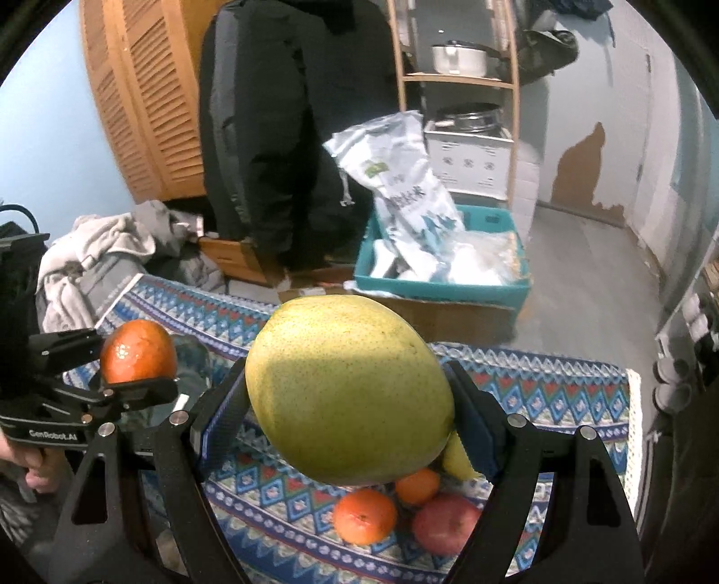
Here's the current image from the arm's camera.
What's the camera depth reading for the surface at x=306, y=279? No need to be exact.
About 0.91 m
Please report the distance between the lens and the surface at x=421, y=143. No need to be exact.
About 0.53 m
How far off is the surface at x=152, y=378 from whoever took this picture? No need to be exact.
About 0.13 m
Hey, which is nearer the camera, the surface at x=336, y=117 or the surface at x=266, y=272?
The surface at x=336, y=117
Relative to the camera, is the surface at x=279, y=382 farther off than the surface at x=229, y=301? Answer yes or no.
No
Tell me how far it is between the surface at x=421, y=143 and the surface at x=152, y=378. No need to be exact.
About 0.61 m
